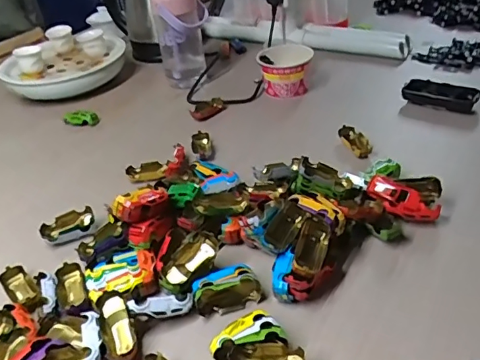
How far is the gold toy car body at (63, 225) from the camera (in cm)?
59.7
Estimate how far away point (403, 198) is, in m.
0.537
